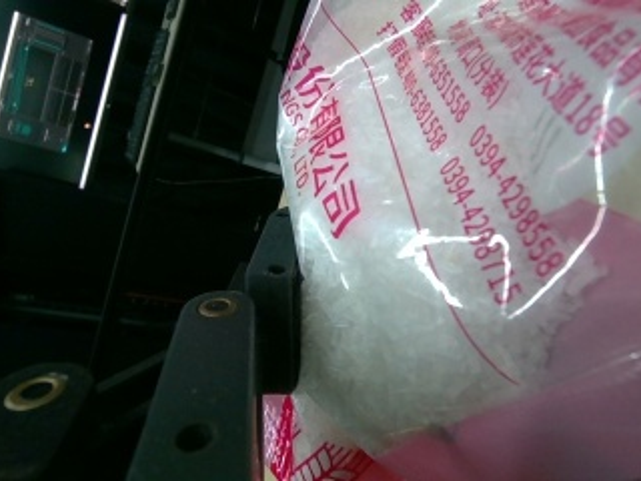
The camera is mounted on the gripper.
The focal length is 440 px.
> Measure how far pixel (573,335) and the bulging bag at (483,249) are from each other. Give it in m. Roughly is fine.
The distance is about 0.02 metres.
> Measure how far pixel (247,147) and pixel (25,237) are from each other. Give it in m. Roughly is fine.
The distance is about 0.85 metres.
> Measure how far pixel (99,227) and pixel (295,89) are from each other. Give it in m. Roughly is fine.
The distance is about 1.73 metres.
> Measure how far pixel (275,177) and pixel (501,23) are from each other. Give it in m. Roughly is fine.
The distance is about 1.78 metres.
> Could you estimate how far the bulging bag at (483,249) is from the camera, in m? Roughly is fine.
Its depth is about 0.07 metres.
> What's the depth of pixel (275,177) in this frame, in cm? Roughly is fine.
I'd say 183 centimetres.
